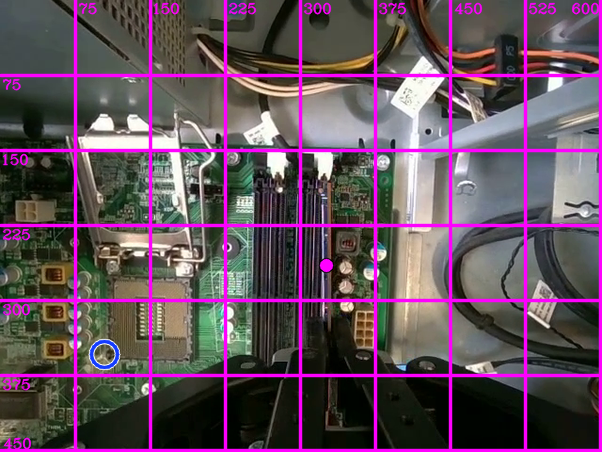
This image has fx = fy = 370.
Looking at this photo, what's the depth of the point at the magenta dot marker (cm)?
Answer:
roughly 17.2 cm
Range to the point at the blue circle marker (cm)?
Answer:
roughly 18.5 cm
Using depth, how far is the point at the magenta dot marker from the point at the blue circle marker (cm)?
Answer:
roughly 12.1 cm
